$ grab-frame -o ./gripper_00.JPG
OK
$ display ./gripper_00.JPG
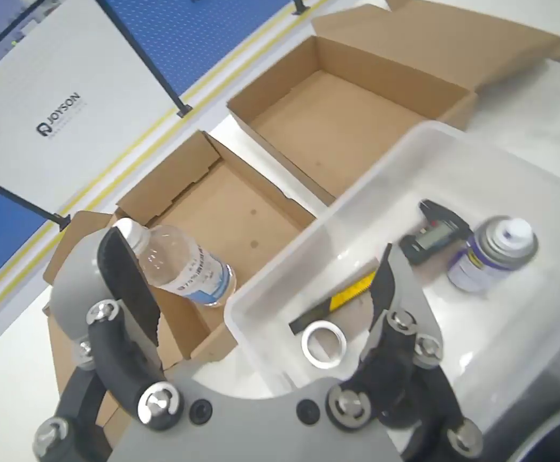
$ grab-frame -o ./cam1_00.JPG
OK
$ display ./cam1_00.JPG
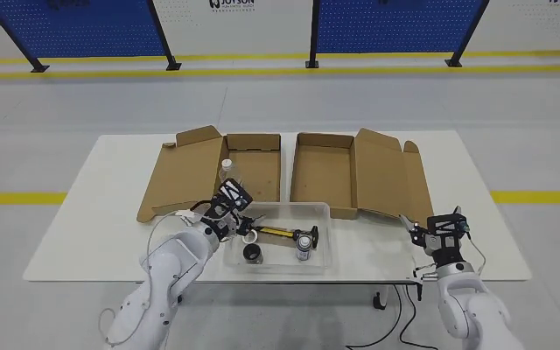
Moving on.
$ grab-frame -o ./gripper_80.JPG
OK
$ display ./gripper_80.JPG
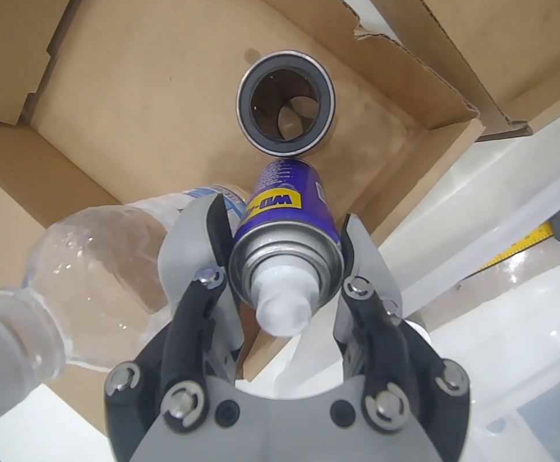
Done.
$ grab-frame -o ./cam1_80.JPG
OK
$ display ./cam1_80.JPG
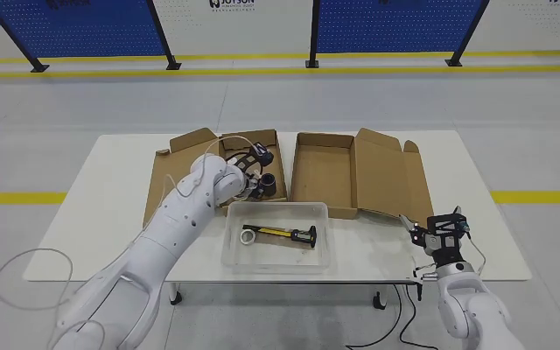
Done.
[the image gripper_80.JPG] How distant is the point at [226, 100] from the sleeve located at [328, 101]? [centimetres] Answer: 10.7 cm
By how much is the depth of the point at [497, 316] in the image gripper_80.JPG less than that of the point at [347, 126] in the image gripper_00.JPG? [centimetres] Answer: 22.4 cm
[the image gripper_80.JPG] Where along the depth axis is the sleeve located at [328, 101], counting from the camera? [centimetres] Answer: 13.0 cm
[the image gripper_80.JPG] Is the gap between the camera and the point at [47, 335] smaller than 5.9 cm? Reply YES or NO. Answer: NO
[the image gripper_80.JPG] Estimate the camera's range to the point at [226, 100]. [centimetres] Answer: 20.6 cm
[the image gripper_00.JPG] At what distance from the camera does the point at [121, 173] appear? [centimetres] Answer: 204.7 cm
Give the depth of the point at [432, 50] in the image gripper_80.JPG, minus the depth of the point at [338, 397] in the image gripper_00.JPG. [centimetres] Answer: 7.7 cm
